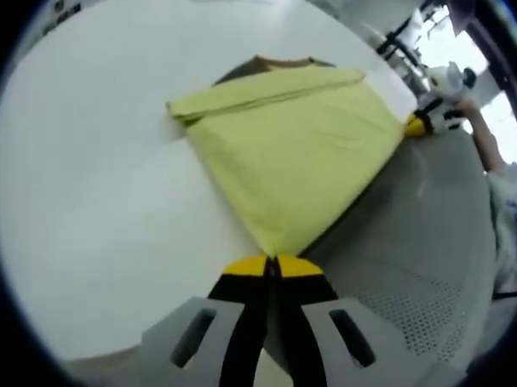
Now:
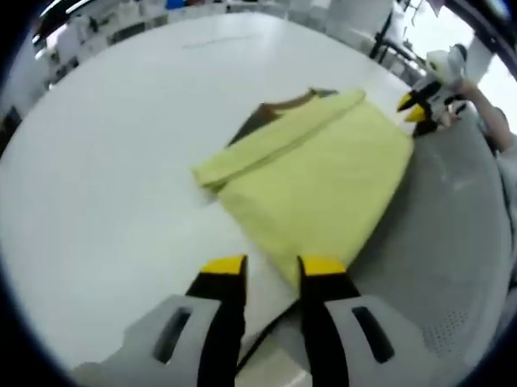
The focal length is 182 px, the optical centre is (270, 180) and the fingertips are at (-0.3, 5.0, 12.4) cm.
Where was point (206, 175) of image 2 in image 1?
[180, 107]
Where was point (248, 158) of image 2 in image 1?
[228, 100]
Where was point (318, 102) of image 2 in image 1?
[313, 69]
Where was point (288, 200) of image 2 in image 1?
[264, 150]
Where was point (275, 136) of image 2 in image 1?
[262, 86]
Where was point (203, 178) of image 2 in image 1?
[175, 109]
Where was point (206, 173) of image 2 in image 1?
[180, 105]
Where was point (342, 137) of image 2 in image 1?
[333, 107]
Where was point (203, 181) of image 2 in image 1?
[176, 112]
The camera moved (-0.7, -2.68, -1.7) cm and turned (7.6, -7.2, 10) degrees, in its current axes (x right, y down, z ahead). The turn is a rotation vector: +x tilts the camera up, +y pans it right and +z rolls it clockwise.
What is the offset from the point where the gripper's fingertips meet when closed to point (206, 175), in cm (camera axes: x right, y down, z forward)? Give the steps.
Match in image 1: (180, 107)
Lens distortion: too large to triangulate
Depth by eye ≈ 17.3 cm
Right of the camera ≈ -6.3 cm
Down from the camera ≈ -0.5 cm
From the fingertips = (right, down, depth) − fingertips = (-6.3, -0.5, 17.3) − (-0.3, 5.0, 12.4) = (-6.0, -5.5, 4.9) cm
Between the fingers? no
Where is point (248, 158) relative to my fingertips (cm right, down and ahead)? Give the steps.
Match in image 1: (228, 100)
Lens distortion: too large to triangulate
Depth by eye ≈ 19.4 cm
Right of the camera = (x − centre x) × depth ÷ focal length = (248 − 270) × 19.4 ÷ 182 = -2.3 cm
Down from the camera = (y − centre y) × depth ÷ focal length = (158 − 180) × 19.4 ÷ 182 = -2.3 cm
From the fingertips = (right, down, depth) − fingertips = (-2.3, -2.3, 19.4) − (-0.3, 5.0, 12.4) = (-2.0, -7.3, 7.0) cm
Between the fingers? no
